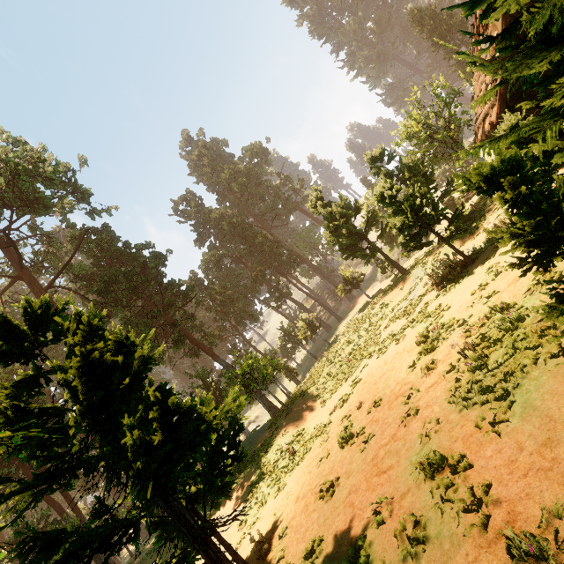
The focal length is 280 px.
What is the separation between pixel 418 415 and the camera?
7.84 meters

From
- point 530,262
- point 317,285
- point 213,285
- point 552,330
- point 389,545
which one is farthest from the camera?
point 317,285

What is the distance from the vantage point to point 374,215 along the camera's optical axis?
26.0 meters

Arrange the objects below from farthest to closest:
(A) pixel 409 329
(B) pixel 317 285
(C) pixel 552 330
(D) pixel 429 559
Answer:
(B) pixel 317 285 > (A) pixel 409 329 > (C) pixel 552 330 > (D) pixel 429 559

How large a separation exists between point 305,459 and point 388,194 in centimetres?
1320

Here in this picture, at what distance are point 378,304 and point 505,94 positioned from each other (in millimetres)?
15761

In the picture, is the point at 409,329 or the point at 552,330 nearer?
the point at 552,330

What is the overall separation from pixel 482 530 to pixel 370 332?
59.0 ft

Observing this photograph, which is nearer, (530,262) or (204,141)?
(530,262)

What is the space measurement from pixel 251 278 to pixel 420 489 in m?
40.2

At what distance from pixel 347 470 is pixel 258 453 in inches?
421

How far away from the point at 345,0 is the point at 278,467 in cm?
10404

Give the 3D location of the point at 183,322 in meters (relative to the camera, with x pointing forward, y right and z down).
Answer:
(32.28, -11.25, 4.69)

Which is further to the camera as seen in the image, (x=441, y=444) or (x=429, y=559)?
(x=441, y=444)

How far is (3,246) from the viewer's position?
27.1 m

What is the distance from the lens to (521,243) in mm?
3451

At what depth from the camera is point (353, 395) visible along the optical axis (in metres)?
13.8

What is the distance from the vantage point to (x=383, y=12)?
71.0m

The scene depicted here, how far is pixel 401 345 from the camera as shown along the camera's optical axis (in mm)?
13484

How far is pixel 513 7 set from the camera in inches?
54.6

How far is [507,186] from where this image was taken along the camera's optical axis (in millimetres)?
3338

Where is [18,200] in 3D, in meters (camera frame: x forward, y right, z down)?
(27.00, -25.19, -7.80)

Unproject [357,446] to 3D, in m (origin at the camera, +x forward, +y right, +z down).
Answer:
(9.42, 2.52, 5.49)
